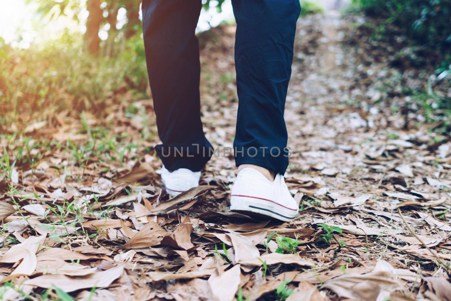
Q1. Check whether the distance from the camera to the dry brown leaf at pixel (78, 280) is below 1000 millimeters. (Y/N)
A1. Y

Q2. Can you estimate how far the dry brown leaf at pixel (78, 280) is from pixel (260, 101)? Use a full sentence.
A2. The Euclidean distance from pixel (260, 101) to the dry brown leaf at pixel (78, 280) measures 529 millimeters.

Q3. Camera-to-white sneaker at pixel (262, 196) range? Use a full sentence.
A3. The white sneaker at pixel (262, 196) is at a depth of 848 millimeters.

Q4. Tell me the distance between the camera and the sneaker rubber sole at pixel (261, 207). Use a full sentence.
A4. The distance between the lens and the sneaker rubber sole at pixel (261, 207) is 855 millimeters.

